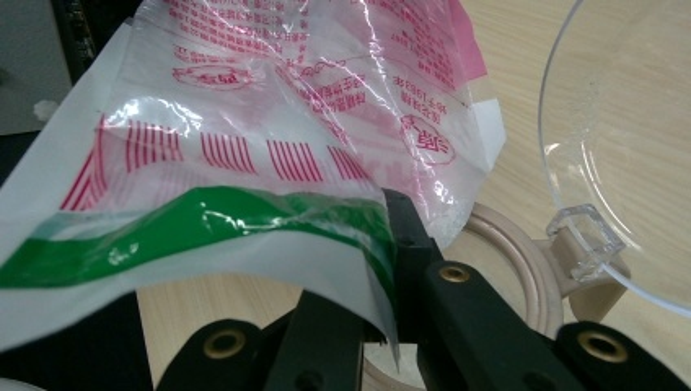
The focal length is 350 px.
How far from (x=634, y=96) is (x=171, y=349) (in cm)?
37.5

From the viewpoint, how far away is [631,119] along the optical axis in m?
0.252

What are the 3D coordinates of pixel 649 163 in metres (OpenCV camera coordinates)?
(0.199, -0.021, 0.228)

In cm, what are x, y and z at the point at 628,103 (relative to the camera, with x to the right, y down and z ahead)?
(21.2, -6.9, 26.1)

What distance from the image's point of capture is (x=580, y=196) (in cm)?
10.9

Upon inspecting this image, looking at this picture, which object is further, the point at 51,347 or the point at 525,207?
the point at 51,347

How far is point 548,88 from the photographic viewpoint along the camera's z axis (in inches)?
4.12

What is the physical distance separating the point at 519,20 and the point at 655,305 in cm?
29.5

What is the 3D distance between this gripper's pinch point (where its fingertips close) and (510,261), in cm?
5.1

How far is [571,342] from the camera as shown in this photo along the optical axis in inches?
2.27

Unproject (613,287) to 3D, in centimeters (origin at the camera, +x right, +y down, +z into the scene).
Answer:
(9.6, 3.3, 12.5)

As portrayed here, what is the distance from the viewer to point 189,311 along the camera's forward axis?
241 millimetres

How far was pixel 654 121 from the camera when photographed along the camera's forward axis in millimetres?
246

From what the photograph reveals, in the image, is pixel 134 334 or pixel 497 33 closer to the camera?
pixel 134 334

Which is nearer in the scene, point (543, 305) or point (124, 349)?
point (543, 305)

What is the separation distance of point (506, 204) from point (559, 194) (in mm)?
130

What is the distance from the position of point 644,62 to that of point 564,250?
0.272 metres

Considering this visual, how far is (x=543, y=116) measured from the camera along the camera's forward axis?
0.357ft

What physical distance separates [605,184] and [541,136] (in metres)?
0.157

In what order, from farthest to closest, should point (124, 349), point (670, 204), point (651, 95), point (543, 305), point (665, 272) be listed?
point (124, 349) > point (651, 95) > point (670, 204) > point (665, 272) > point (543, 305)

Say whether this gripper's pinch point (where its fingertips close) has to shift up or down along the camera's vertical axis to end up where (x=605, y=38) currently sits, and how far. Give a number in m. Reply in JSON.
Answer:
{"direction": "up", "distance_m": 0.051}

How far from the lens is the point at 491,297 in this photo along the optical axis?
0.066 metres

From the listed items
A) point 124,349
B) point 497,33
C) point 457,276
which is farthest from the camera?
point 497,33

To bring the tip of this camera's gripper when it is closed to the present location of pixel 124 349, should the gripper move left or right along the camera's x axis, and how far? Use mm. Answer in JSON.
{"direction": "left", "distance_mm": 206}

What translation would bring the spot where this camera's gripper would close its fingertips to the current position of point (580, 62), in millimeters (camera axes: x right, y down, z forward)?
(58, -46, -13)

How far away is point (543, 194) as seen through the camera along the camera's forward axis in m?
0.232

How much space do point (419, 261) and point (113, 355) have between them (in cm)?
34.6
